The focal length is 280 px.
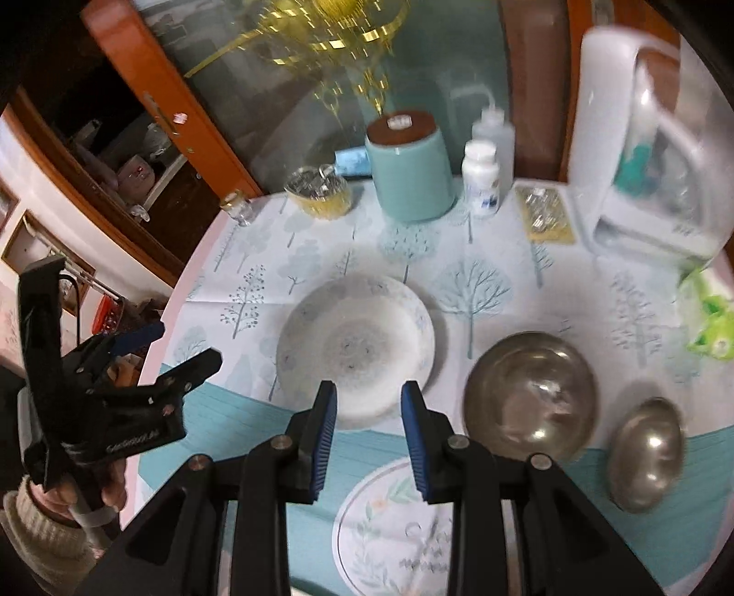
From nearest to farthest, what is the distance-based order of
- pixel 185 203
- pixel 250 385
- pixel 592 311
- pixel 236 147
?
1. pixel 592 311
2. pixel 250 385
3. pixel 236 147
4. pixel 185 203

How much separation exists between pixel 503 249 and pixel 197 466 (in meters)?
0.364

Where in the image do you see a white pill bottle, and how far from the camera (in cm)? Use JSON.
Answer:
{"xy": [481, 183], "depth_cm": 30.2}

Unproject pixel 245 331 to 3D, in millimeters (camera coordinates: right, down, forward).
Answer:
(-177, 23, 378)

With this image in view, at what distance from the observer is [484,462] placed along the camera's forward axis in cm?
6.7

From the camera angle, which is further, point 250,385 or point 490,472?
point 250,385

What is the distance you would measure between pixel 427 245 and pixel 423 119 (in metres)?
0.166

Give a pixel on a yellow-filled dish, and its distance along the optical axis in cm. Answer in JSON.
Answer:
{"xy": [319, 192], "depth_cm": 40.3}

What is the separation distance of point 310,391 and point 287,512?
149 mm

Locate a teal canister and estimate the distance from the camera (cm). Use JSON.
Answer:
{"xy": [410, 169], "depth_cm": 30.1}

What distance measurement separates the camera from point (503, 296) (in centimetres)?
29.4

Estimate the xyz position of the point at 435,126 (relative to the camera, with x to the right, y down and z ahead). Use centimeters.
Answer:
(8.0, -22.5, 27.2)

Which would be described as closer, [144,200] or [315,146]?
[315,146]

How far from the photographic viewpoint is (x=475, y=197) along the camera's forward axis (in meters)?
0.327

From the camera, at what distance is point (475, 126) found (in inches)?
11.44

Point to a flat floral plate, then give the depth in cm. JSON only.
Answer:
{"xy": [355, 348], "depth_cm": 31.8}

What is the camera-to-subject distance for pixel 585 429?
16.1 centimetres

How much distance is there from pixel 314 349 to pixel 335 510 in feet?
0.618

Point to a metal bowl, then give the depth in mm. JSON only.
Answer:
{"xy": [530, 396], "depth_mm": 212}

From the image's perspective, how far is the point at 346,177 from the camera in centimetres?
43.3

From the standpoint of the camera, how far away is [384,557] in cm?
20.4

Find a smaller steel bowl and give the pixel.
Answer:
[647, 451]

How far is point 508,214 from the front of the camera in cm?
34.0
